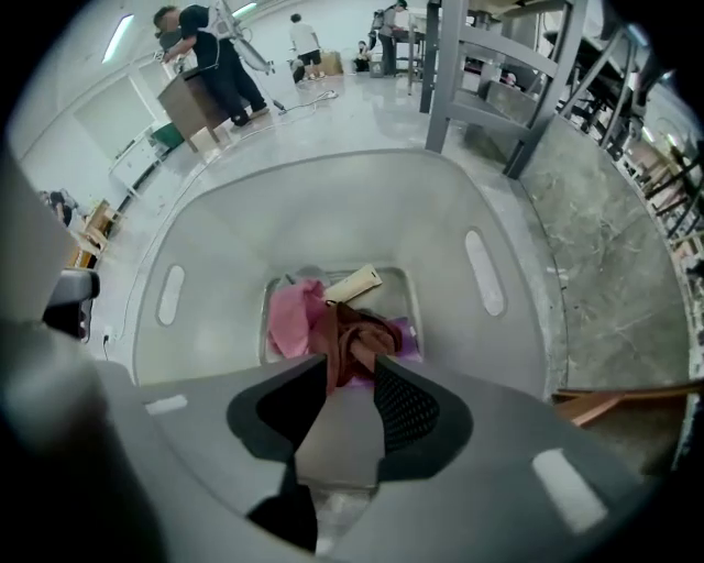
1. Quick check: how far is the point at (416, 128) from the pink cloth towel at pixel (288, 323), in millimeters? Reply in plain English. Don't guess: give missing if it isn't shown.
That's roughly 994 mm.
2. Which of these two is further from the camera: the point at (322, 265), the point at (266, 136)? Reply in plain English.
The point at (266, 136).
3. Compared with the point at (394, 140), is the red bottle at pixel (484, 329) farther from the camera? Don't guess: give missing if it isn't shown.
missing
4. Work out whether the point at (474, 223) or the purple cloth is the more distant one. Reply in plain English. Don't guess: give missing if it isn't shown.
The purple cloth, I'd say.
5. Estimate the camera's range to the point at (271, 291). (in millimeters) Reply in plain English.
371 mm.
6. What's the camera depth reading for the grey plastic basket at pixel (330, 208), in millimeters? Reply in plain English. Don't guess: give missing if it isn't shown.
230 mm or so.
